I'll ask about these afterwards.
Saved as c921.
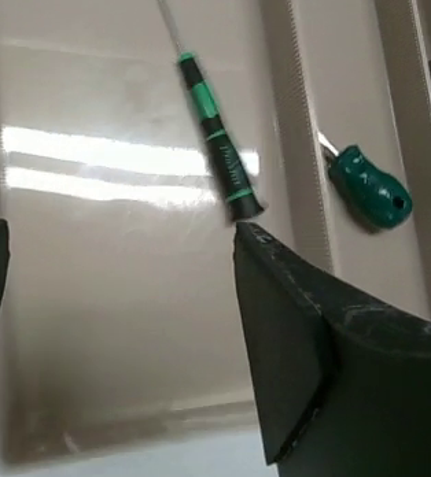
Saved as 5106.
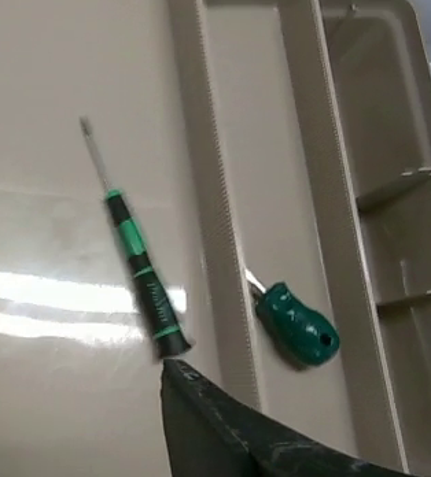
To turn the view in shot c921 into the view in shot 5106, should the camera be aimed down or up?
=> up
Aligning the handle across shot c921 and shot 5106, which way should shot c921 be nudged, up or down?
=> down
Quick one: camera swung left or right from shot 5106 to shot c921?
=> left
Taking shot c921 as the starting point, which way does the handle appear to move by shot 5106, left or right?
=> left
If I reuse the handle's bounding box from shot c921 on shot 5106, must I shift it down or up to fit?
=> down
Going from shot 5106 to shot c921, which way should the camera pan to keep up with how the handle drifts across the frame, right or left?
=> right
